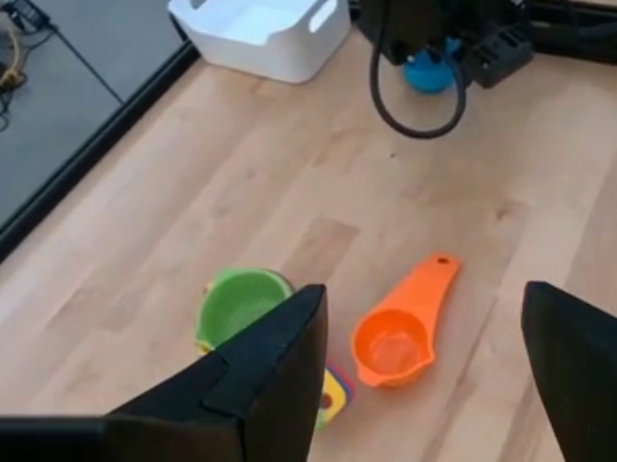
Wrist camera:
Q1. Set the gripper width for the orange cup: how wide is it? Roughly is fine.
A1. ~0.05 m.

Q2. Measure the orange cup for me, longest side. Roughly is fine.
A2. ~0.10 m.

